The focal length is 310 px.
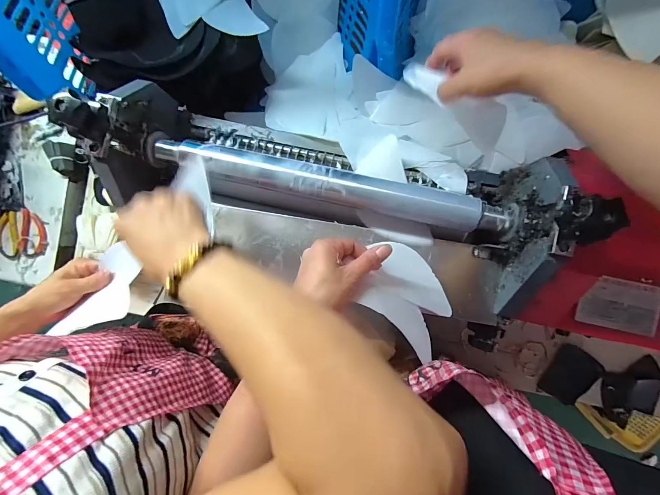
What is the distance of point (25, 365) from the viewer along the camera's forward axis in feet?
0.998

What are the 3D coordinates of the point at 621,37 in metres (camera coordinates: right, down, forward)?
(0.433, -0.312, 0.460)

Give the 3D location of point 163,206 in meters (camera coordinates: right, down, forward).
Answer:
(-0.147, -0.036, 0.273)

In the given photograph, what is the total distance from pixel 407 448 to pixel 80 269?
0.453 meters

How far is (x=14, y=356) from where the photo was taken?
0.324 metres

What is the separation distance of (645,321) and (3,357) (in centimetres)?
73.8

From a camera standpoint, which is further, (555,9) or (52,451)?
(555,9)

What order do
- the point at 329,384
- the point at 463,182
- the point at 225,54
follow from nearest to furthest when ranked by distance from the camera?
the point at 329,384 < the point at 463,182 < the point at 225,54

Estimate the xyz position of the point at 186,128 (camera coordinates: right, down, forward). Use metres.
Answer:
(-0.222, -0.184, 0.481)

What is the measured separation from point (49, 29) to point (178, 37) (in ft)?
0.633

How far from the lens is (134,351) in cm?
36.5

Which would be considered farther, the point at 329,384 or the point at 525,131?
the point at 525,131

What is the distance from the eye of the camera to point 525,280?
13.75 inches

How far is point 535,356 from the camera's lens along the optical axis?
0.577 m

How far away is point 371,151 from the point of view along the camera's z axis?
1.424ft

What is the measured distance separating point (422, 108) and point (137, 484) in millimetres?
603

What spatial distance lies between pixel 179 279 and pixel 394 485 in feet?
0.603

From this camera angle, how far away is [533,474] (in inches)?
7.03

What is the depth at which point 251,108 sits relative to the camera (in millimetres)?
576

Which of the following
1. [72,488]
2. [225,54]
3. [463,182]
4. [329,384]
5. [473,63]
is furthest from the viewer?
[225,54]

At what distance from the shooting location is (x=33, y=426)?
0.250 meters

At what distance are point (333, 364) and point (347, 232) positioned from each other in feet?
0.873

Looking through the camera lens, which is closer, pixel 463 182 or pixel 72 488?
pixel 72 488
